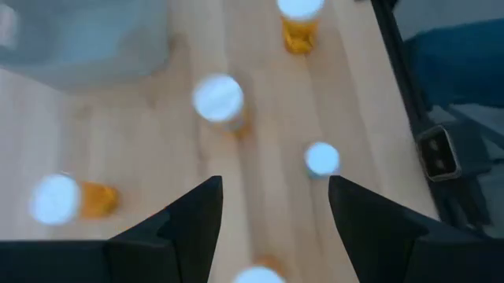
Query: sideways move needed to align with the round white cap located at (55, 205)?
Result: 7.6 in to the left.
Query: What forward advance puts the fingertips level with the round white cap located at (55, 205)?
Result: 3.9 in.
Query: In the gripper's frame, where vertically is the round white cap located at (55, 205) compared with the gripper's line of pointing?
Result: 3.0 in down.
